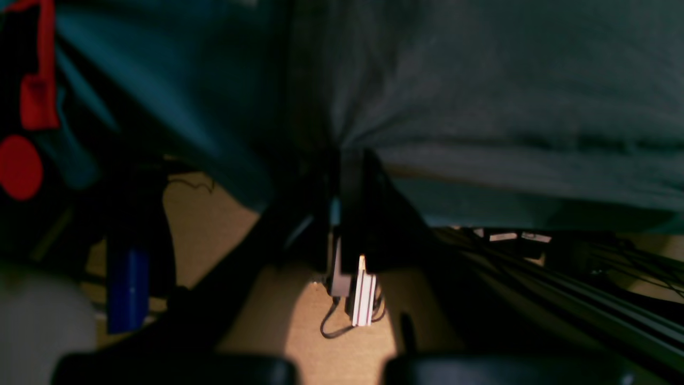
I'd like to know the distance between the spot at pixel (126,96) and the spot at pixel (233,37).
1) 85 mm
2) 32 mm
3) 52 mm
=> 3
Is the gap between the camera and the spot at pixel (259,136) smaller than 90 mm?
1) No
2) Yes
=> 1
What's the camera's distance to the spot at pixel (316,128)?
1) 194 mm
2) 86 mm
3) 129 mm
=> 3
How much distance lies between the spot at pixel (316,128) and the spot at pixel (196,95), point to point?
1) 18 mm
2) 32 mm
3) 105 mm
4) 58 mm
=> 4
